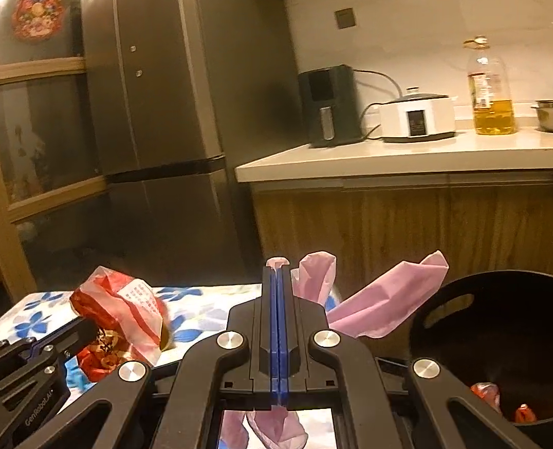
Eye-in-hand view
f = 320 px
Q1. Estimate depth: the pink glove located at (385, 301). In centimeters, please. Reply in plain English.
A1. Around 12.9 cm.

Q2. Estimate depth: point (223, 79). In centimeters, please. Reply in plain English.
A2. Around 92.8 cm.

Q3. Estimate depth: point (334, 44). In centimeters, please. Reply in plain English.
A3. Around 121.3 cm.

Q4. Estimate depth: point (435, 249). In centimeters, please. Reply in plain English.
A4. Around 77.5 cm.

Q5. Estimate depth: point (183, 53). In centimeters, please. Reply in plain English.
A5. Around 81.0 cm.

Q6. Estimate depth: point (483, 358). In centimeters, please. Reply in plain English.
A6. Around 32.9 cm.

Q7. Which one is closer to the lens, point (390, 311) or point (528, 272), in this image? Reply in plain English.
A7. Point (390, 311), I think.

